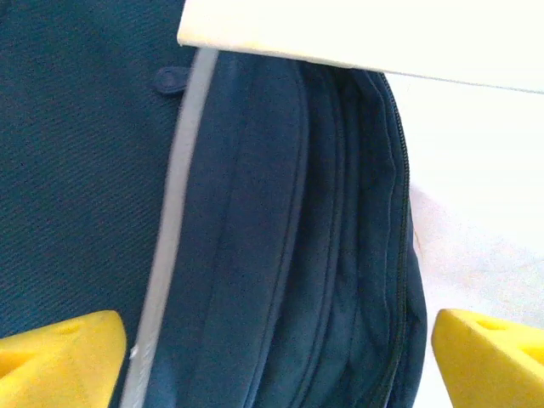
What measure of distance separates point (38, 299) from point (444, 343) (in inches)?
6.43

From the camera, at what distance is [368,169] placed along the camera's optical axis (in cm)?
16.9

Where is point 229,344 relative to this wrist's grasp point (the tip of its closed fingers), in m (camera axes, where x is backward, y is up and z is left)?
(-0.055, -0.029, 0.021)

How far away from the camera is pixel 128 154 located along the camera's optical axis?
0.532 feet

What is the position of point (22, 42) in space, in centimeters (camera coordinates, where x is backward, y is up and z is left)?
(-16.7, 8.0, 12.7)

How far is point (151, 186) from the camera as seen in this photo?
16.1 centimetres

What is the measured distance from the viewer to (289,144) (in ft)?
0.509

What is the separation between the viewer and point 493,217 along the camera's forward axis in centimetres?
25.9

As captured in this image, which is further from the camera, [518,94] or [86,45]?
[518,94]

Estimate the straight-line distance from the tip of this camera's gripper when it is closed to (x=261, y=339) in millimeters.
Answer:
60

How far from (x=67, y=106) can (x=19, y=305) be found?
9.6 centimetres

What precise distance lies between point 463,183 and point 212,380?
230mm

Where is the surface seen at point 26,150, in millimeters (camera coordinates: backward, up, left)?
(-159, 25, 118)

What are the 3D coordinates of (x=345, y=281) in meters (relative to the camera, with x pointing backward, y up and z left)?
(-0.175, -0.042, -0.038)

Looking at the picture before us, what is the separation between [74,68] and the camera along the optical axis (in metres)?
0.168

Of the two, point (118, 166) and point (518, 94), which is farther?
point (518, 94)

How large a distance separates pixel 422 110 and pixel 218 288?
21.5cm

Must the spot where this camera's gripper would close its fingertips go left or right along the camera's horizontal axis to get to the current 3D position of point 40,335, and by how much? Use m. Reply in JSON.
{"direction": "left", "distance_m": 0.055}

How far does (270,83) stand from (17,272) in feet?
0.477

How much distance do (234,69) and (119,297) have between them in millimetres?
120

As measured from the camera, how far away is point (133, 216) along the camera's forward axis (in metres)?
0.158

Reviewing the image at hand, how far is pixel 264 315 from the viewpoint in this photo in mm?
148

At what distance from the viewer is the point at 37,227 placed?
0.154 m

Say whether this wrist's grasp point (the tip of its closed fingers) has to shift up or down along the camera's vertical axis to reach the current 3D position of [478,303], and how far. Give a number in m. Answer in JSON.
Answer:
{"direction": "down", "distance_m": 0.040}
